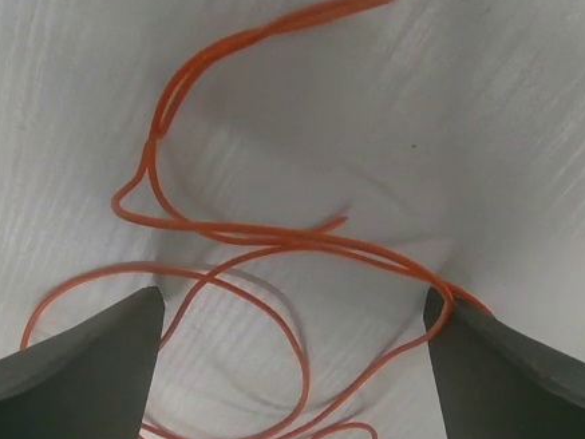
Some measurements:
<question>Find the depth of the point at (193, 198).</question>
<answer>About 13.7 cm from the camera.</answer>
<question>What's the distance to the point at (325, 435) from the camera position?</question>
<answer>The depth is 17.8 cm.</answer>
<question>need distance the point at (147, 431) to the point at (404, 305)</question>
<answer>Roughly 10.3 cm.</answer>
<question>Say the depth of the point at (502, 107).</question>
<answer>It's about 12.2 cm away.</answer>
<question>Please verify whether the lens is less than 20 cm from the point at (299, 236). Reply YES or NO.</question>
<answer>YES</answer>
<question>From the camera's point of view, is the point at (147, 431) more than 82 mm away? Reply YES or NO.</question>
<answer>YES</answer>
